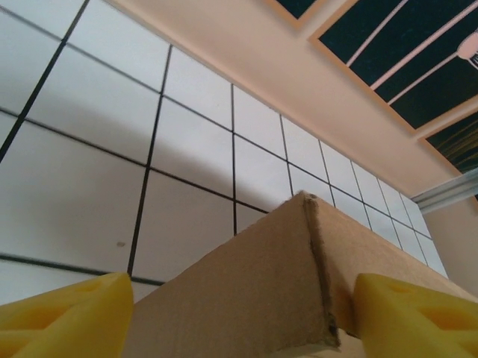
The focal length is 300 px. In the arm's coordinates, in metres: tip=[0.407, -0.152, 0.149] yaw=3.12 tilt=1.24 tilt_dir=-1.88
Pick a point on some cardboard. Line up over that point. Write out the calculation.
Cardboard: at (269, 294)
Going straight down, the gripper lands at: (93, 346)
Offset right in the picture ≈ 0.011 m
Offset up in the picture ≈ 0.000 m
Picture right, in the arm's axes = (cos(yaw), sin(yaw)) = (cos(3.12), sin(3.12)) = (-1.000, 0.022)
Picture up, in the arm's axes = (-sin(yaw), cos(yaw)) = (-0.022, -1.000)
Move = offset right × picture right + offset up × picture up = 0.011 × (-1.000, 0.022) + 0.000 × (-0.022, -1.000) = (-0.011, 0.000) m
Target = tip + move = (0.407, -0.152) + (-0.011, 0.000) = (0.396, -0.152) m
Distance to move = √((-0.011)² + 0.000²) = 0.011 m
Lined up already (within 0.02 m)? 0.011 < 0.02, so yes
